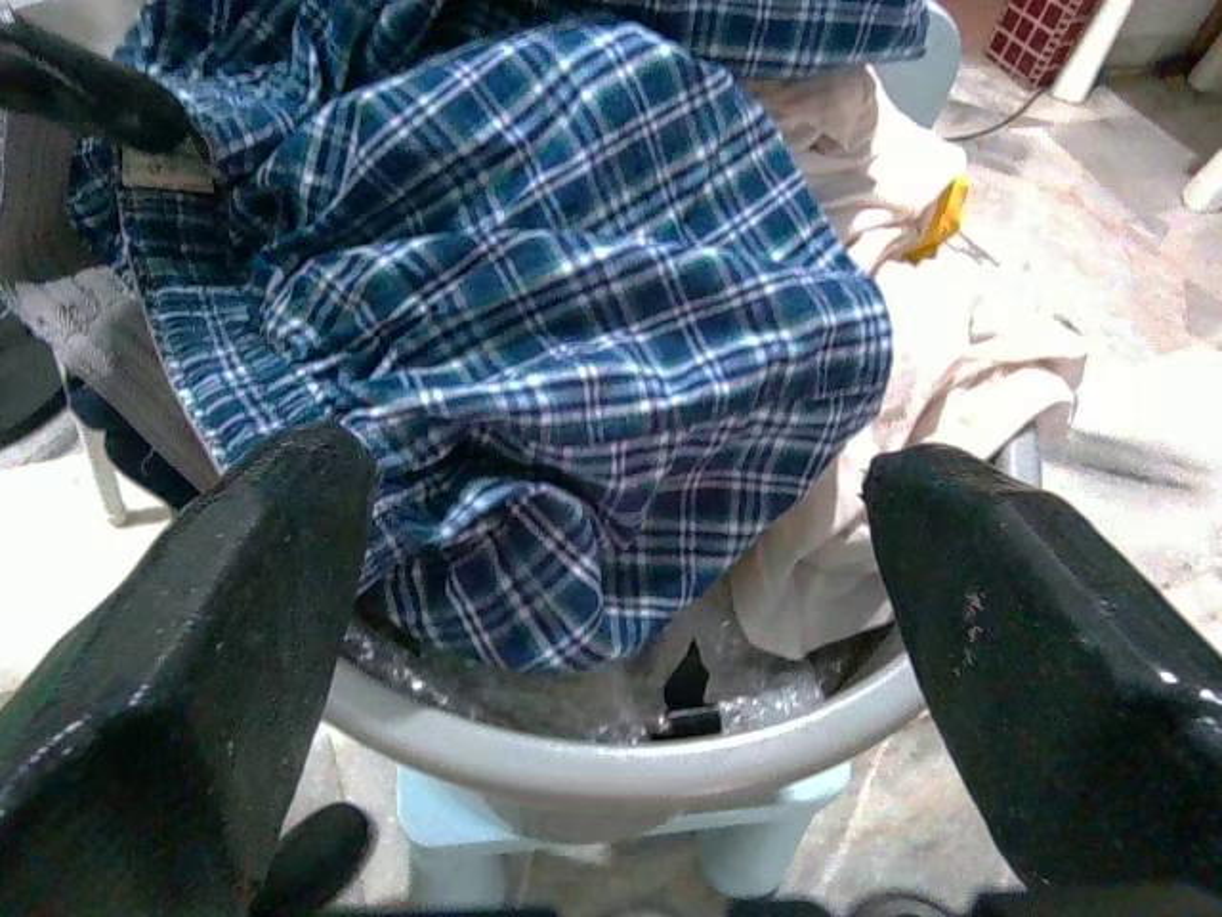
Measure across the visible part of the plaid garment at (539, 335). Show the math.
Real size ≈ 21.0 cm
Edge pixels: (153, 335), (890, 335)
Apparent size = 890 − 153 = 737 px
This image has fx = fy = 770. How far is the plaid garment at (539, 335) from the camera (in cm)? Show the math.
Depth = focal length × real size ÷ apparent size = 770 × 21.0 ÷ 737 = 21.9 cm
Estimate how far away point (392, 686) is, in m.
0.22
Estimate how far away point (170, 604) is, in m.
0.06
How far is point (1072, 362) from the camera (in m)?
0.29
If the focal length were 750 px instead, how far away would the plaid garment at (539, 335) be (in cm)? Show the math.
Depth = focal length × real size ÷ apparent size = 750 × 21.0 ÷ 737 = 21.4 cm
